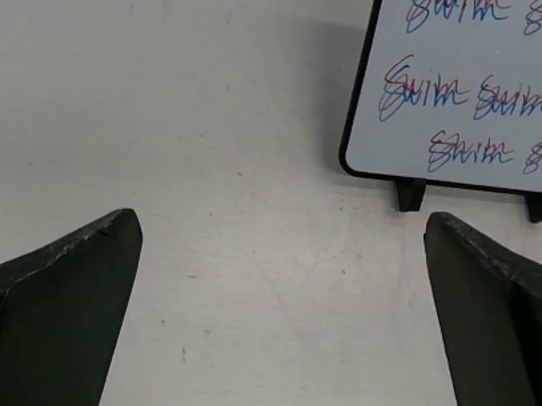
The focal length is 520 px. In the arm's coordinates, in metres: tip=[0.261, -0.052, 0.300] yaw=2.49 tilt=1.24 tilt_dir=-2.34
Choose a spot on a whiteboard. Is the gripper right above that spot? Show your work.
Whiteboard: at (517, 61)
Spot straight below the gripper: (183, 301)
Offset right in the image ≈ 0.255 m
Offset up in the image ≈ 0.196 m
Image right, in the arm's axes = (cos(yaw), sin(yaw)) = (cos(2.49), sin(2.49)) = (-0.795, 0.606)
Image up, in the arm's axes = (-sin(yaw), cos(yaw)) = (-0.606, -0.795)
Move = offset right × image right + offset up × image up = 0.255 × (-0.795, 0.606) + 0.196 × (-0.606, -0.795) = (-0.322, -0.001) m
Goal = tip + move = (0.261, -0.052) + (-0.322, -0.001) = (-0.061, -0.053) m
Length of the move = √((-0.322)² + (-0.001)²) = 0.322 m
Lined up (within 0.02 m)? 0.322 ≥ 0.02, so no
